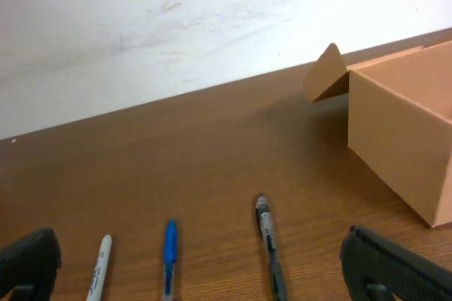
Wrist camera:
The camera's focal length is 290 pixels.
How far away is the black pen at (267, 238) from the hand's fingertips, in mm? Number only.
197
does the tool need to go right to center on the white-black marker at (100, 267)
No.
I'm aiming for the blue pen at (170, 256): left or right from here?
left
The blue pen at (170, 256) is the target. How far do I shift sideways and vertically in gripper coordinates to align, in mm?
32 to the left and 149 down
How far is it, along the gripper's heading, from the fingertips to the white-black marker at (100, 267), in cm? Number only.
13.2
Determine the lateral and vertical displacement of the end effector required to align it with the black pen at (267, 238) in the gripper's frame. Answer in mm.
58 to the right and 131 down
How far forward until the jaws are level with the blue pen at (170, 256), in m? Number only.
0.129
